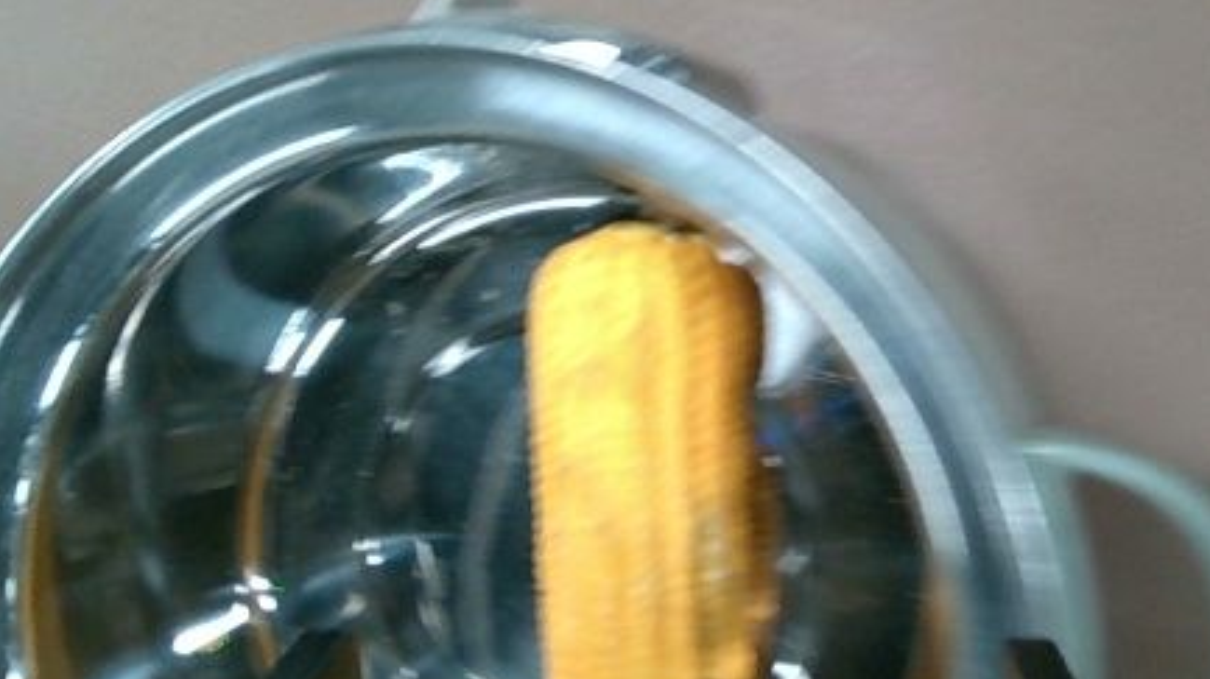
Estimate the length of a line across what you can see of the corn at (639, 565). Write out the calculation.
Physical span ≈ 4.5 cm
Opposite edges: (537, 571), (772, 559)
Span in the image = sqrt((772 - 537)^2 + (571 - 559)^2) = 235 px
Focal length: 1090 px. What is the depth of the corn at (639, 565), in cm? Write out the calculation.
Distance from the camera = focal length * physical span / span in the image = 1090 * 4.5 / 235 = 20.9 cm
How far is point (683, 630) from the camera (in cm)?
20.1
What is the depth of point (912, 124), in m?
0.31
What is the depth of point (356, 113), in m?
0.19
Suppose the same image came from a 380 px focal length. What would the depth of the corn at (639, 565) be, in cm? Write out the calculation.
Distance from the camera = focal length * physical span / span in the image = 380 * 4.5 / 235 = 7.3 cm
